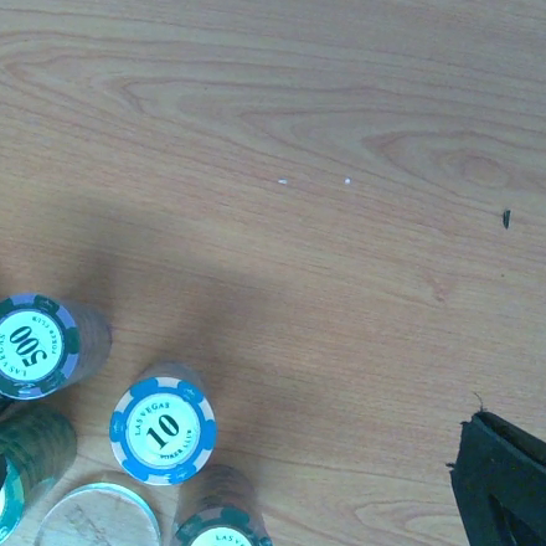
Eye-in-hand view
### The token at (161,433) — how wide is it in reality?
A) 2.4cm B) 4.1cm
B

### How far is the token at (161,433) from where the picture was taken?
A) 7.5cm B) 18.3cm C) 11.7cm D) 4.8cm
B

